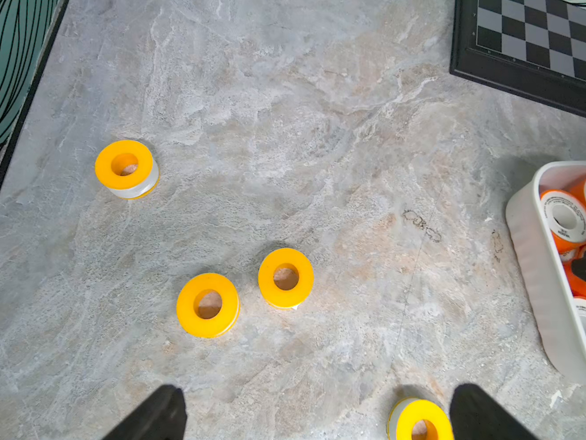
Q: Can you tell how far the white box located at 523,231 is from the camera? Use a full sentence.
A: The camera sees the white box located at 523,231 at a depth of 341 millimeters.
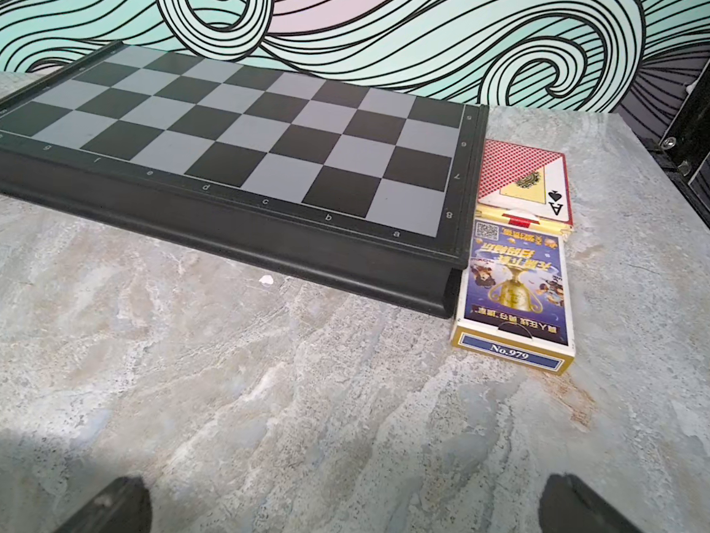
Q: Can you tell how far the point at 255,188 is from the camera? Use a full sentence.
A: The camera sees the point at 255,188 at a depth of 248 millimeters.
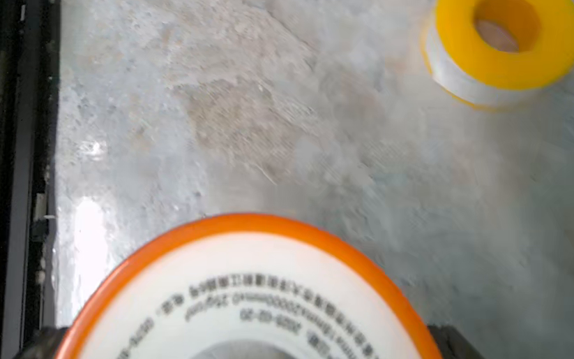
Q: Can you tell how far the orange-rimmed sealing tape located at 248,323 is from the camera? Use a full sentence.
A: The camera sees the orange-rimmed sealing tape located at 248,323 at a depth of 79 millimeters.
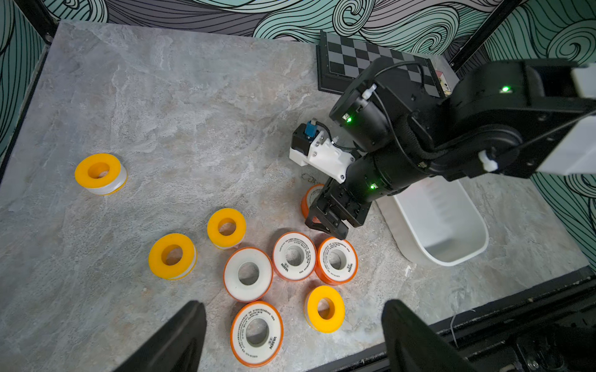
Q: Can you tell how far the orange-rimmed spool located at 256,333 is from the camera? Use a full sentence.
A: The camera sees the orange-rimmed spool located at 256,333 at a depth of 302 millimeters.
